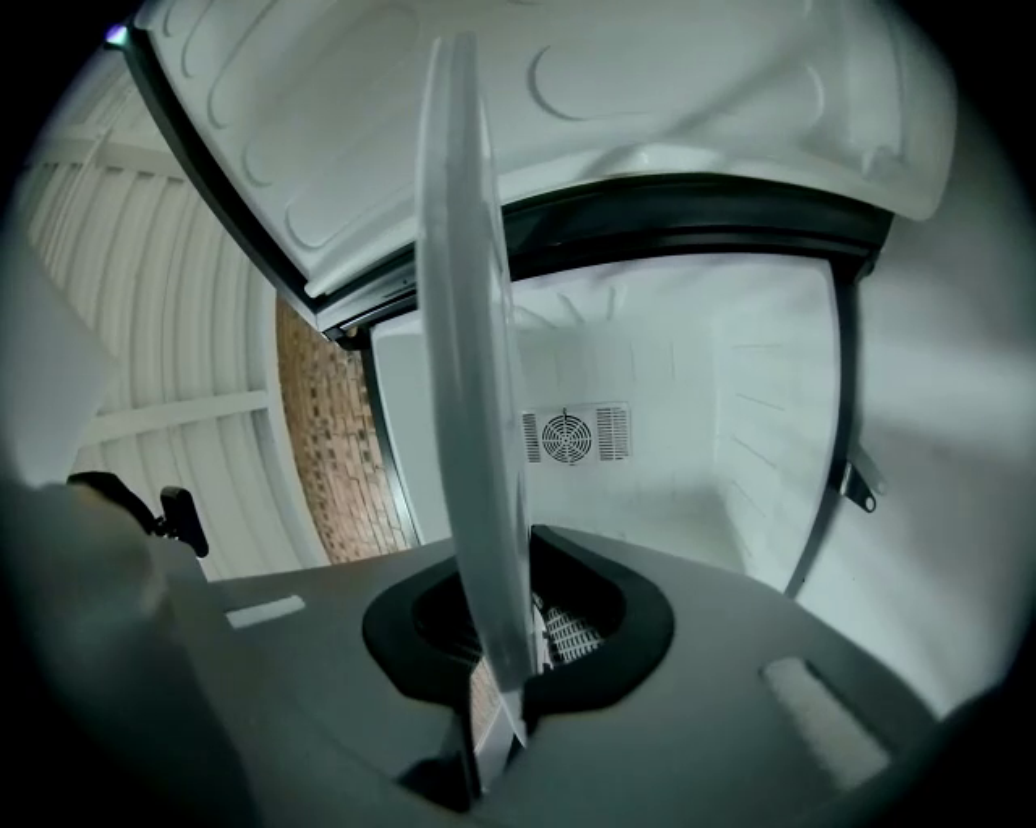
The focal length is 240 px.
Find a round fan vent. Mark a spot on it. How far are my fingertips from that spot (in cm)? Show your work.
Where the fingertips would meet: pixel (505, 525), depth ≈ 10.7 cm
Round fan vent: pixel (567, 435), depth ≈ 40.0 cm
Ahead = object depth - fingertip depth = 40.0 - 10.7 = 29.3 cm
Right of the fingertips ≈ 8.5 cm
Down from the fingertips ≈ -1.2 cm
Total distance = sqrt(ahead^2 + right^2 + down^2) = sqrt(29.3^2 + 8.5^2 + (-1.2)^2) = 30.5 cm
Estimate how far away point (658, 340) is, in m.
0.332
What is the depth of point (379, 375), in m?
0.233
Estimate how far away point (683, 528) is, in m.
0.354
